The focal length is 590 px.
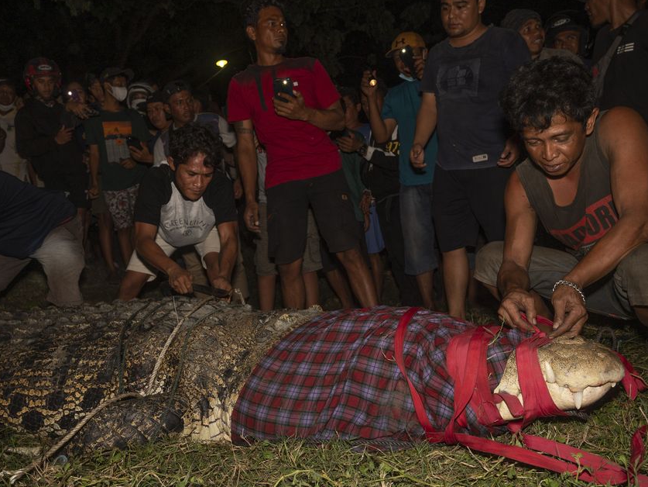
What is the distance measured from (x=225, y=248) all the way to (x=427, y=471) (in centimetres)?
235

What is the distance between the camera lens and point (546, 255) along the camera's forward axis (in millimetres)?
3125

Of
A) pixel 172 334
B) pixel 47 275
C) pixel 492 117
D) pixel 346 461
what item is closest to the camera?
pixel 346 461

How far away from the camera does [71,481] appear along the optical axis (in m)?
2.14

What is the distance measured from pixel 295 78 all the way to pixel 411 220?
1.25m

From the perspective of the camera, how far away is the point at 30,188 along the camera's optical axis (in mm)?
4239

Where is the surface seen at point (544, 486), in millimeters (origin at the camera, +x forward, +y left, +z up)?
(1994, -732, -807)

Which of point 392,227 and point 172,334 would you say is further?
point 392,227

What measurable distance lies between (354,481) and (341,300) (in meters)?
2.81

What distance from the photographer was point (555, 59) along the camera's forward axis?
104 inches

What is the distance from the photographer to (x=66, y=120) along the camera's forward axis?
5727 millimetres

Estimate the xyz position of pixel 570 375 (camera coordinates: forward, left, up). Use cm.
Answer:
(188, -77, -41)

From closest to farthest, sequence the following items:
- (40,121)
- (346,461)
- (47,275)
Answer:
(346,461) → (47,275) → (40,121)

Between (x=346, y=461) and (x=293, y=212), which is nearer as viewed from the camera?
(x=346, y=461)

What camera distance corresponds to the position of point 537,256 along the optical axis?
10.3 feet

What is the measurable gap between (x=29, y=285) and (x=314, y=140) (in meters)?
3.45

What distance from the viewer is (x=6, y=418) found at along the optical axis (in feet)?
8.70

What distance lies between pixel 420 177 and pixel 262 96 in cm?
122

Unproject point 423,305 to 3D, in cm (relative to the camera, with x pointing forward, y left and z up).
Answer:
(430, -71, -45)

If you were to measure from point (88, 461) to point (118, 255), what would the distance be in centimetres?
491

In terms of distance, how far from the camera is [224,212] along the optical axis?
4103 mm

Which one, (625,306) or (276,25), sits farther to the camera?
(276,25)

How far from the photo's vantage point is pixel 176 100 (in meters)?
5.03
